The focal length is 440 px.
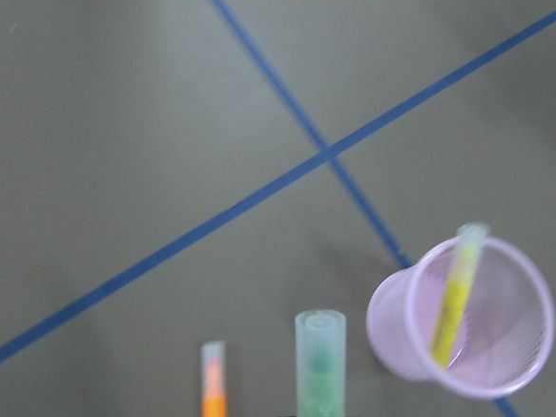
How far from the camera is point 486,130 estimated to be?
40.9 cm

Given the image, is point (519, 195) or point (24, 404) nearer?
point (24, 404)

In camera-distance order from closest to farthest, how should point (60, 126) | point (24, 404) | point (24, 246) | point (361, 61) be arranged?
point (24, 404) → point (24, 246) → point (60, 126) → point (361, 61)

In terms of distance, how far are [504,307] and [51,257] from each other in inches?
12.95

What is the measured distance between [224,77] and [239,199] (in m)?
0.117

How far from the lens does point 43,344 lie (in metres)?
0.324

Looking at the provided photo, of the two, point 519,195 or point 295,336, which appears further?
point 519,195

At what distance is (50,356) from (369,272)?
0.247 metres

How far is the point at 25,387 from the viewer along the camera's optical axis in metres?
0.314

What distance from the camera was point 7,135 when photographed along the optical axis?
0.368 meters

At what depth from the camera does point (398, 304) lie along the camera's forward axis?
281 mm

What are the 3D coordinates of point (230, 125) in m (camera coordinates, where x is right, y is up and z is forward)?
(-0.042, 0.073, 0.388)

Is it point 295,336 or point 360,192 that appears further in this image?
point 360,192

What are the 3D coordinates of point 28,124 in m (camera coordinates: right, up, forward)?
(-0.208, 0.070, 0.372)

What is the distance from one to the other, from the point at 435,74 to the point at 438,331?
25.3 centimetres

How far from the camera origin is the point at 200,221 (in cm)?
36.0

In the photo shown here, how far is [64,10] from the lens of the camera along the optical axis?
406mm

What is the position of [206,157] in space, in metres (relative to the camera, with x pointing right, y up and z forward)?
(-0.061, 0.043, 0.377)

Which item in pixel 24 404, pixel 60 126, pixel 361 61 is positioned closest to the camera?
pixel 24 404

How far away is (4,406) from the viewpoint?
31.0 cm

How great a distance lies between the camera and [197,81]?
398mm

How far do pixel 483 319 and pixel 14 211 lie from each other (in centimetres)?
36.1

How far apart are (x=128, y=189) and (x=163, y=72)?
4.42 inches
